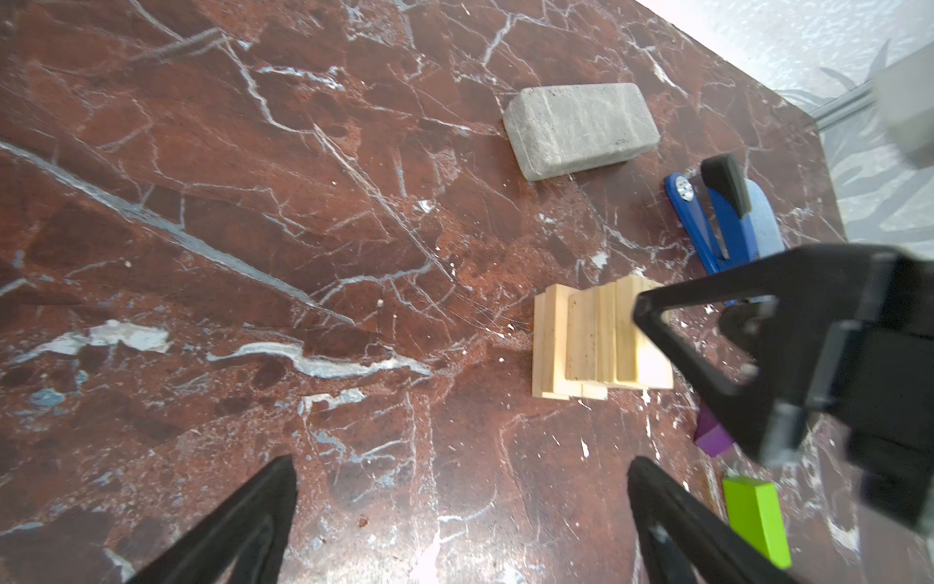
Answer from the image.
Find how much the speckled grey slab at (582, 129) is above or below the end effector axis, per the wrist camera.
=> up: 7.7 cm
If you want to line up with the blue-and-black stapler at (739, 231), is it a left or a right move?
=> right
In gripper-forward terms, how far away is the speckled grey slab at (582, 129) from the tips?
=> 25.7 cm
